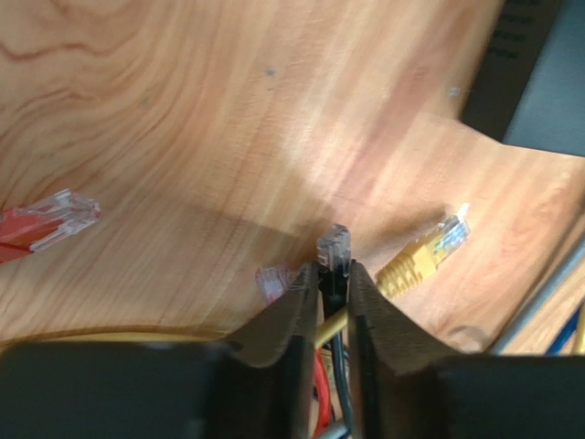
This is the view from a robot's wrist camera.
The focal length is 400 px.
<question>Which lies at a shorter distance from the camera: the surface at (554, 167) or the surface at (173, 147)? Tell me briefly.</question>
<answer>Going with the surface at (173, 147).</answer>
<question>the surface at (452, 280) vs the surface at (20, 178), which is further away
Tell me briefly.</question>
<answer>The surface at (452, 280) is more distant.</answer>
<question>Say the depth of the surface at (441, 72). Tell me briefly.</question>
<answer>It's 128mm away.</answer>
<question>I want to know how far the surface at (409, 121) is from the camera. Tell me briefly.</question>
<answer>That's 135mm.</answer>
